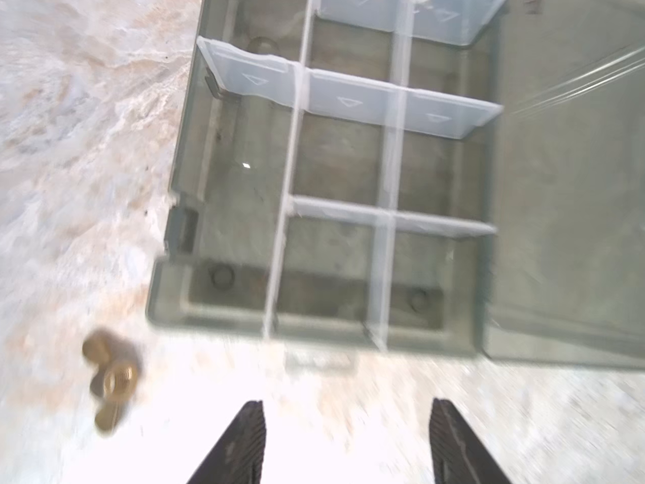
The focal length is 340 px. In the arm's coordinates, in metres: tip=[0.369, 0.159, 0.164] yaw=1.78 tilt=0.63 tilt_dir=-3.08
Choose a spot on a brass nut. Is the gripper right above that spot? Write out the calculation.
Brass nut: at (111, 377)
Where the gripper would land: (321, 339)
Gap right in the image ≈ -0.128 m
Gap up in the image ≈ -0.020 m
Image right, in the arm's axes = (cos(yaw), sin(yaw)) = (cos(1.78), sin(1.78)) = (-0.208, 0.978)
Image up, in the arm's axes = (-sin(yaw), cos(yaw)) = (-0.978, -0.208)
Move = gap right · image right + gap up · image up = -0.128 · (-0.208, 0.978) + (-0.020) · (-0.978, -0.208) = (0.046, -0.121) m
Target = tip + move = (0.369, 0.159) + (0.046, -0.121) = (0.415, 0.038) m
Length of the move = √(0.046² + (-0.121)²) = 0.129 m
Lined up (within 0.02 m)? 0.129 ≥ 0.02, so no
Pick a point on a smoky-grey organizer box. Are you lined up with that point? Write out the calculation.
Smoky-grey organizer box: at (192, 150)
Where the gripper would land: (321, 339)
Gap right in the image ≈ -0.082 m
Gap up in the image ≈ 0.108 m
Image right, in the arm's axes = (cos(yaw), sin(yaw)) = (cos(1.78), sin(1.78)) = (-0.208, 0.978)
Image up, in the arm's axes = (-sin(yaw), cos(yaw)) = (-0.978, -0.208)
Move = gap right · image right + gap up · image up = -0.082 · (-0.208, 0.978) + 0.108 · (-0.978, -0.208) = (-0.089, -0.103) m
Target = tip + move = (0.369, 0.159) + (-0.089, -0.103) = (0.280, 0.056) m
Length of the move = √((-0.089)² + (-0.103)²) = 0.136 m
Lined up (within 0.02 m)? 0.136 ≥ 0.02, so no
